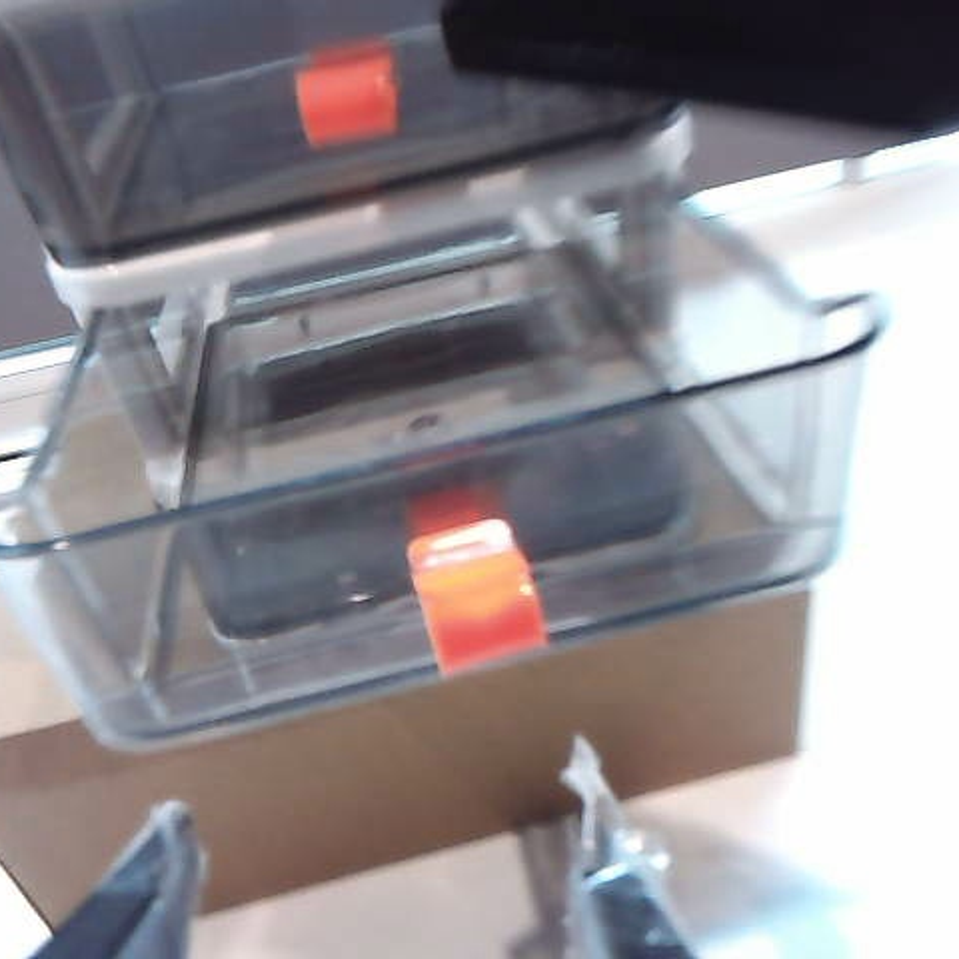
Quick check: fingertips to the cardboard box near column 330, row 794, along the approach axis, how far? The cardboard box near column 330, row 794: 11.7 cm.
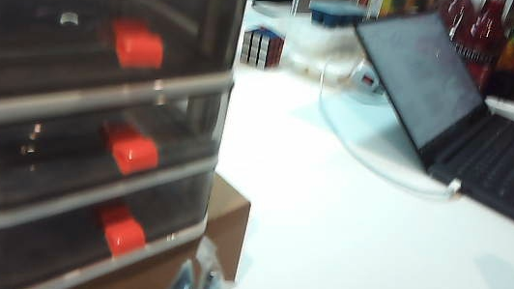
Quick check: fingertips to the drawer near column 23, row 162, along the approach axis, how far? The drawer near column 23, row 162: 8.9 cm.
